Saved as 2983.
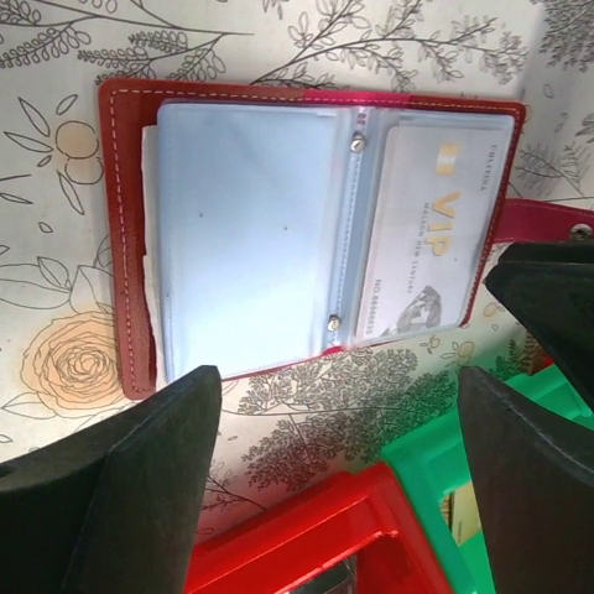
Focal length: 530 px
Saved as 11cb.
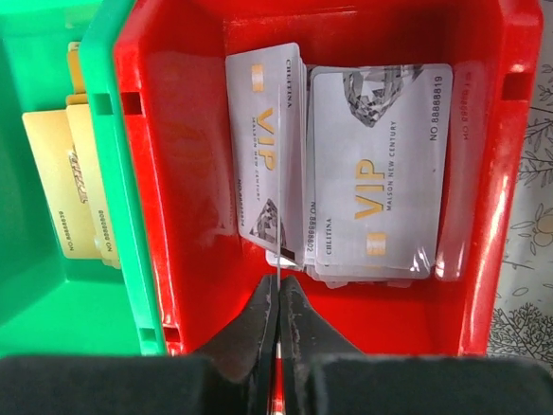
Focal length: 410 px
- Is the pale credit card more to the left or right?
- Right
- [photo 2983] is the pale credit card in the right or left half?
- Right
